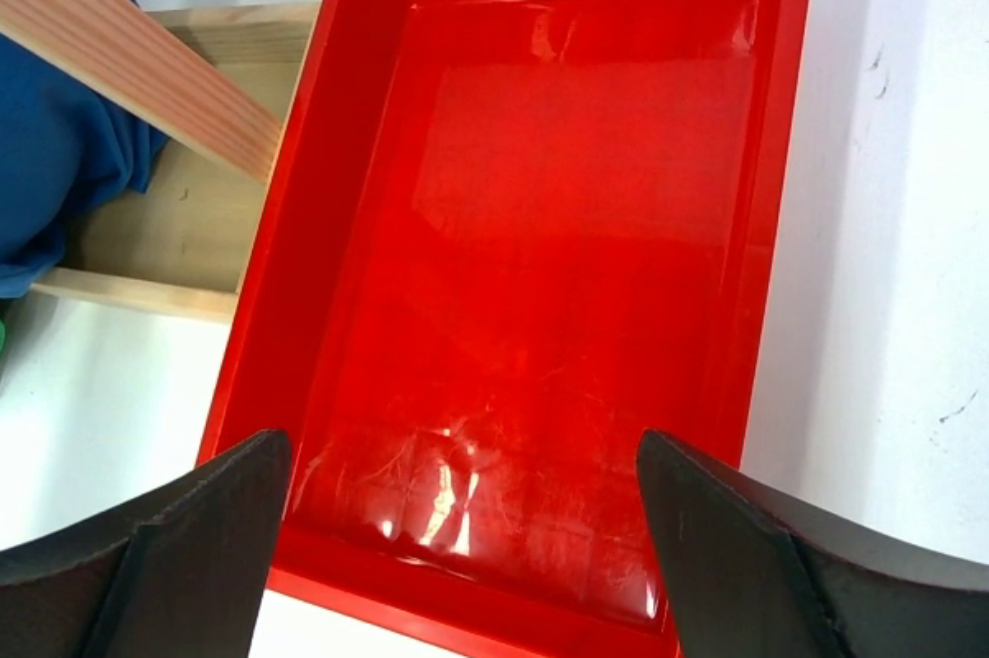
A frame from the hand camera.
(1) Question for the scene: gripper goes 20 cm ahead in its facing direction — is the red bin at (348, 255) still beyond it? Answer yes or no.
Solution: Yes.
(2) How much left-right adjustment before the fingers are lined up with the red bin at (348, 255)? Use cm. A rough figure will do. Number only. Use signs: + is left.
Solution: +8
